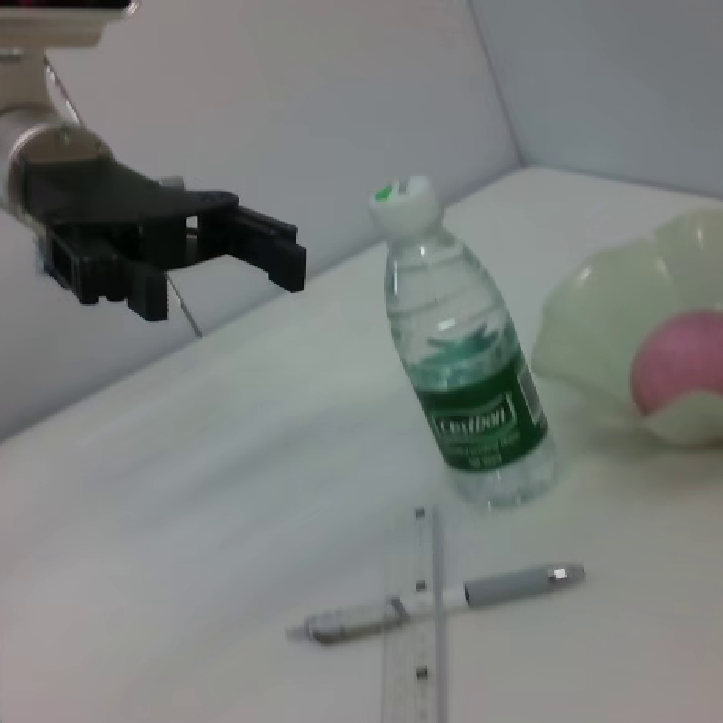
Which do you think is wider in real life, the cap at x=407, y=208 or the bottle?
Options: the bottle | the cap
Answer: the bottle
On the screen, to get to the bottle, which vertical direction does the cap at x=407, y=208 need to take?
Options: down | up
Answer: down
